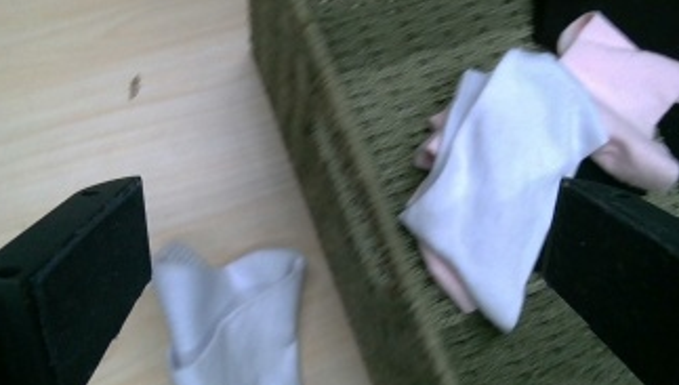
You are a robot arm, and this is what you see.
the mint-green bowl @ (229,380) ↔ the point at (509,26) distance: not in the image
the point at (450,375) observed depth: 0.152 metres
white cloth (x, y): (511,169)
pink cloth pixel: (635,87)
front-most of the pale bluish-white cloth @ (234,348), the point at (453,7): the pale bluish-white cloth @ (234,348)
